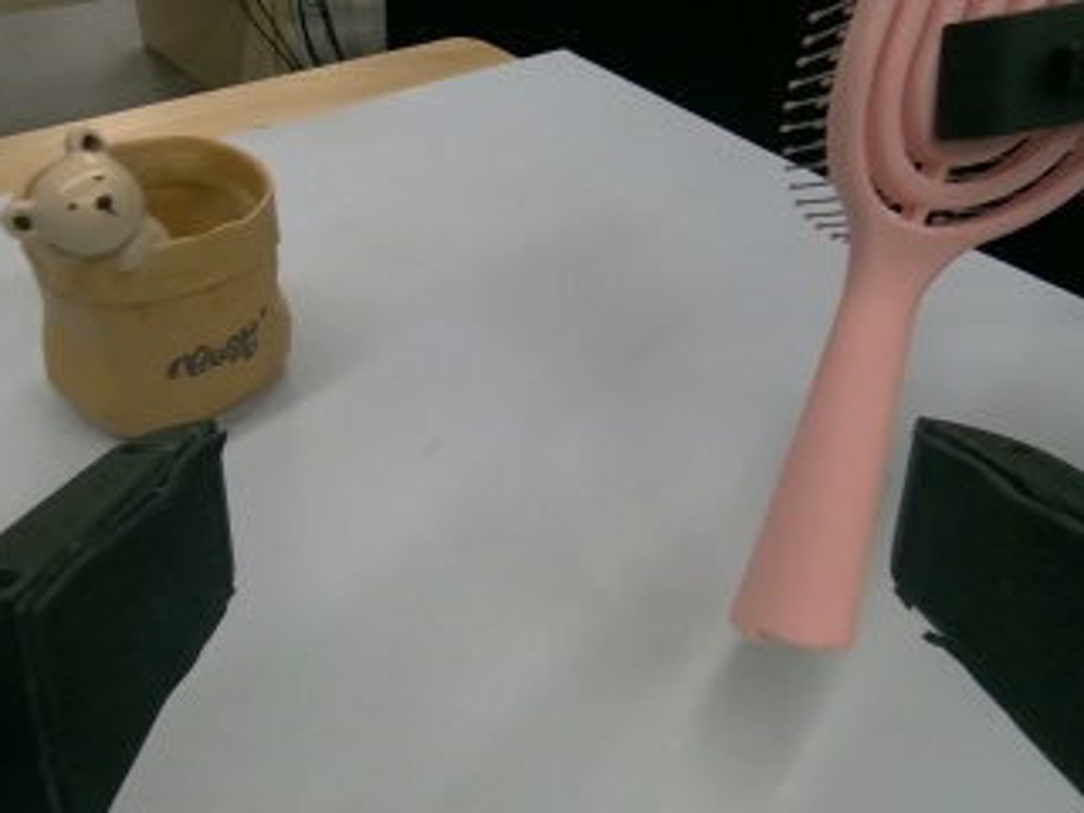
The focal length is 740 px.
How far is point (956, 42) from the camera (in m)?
0.148
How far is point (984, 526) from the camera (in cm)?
7.2
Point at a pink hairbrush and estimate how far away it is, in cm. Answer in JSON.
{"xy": [936, 194], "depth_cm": 16.2}
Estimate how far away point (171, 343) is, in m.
0.235
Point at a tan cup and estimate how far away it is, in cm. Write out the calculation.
Location: (167, 330)
Opposite edges: (45, 303), (275, 264)
Apparent size = √((275 − 45)² + (303 − 264)²) = 233 px
Physical size ≈ 7.2 cm
Depth = focal length × physical size / apparent size = 740 × 7.2 / 233 = 22.9 cm
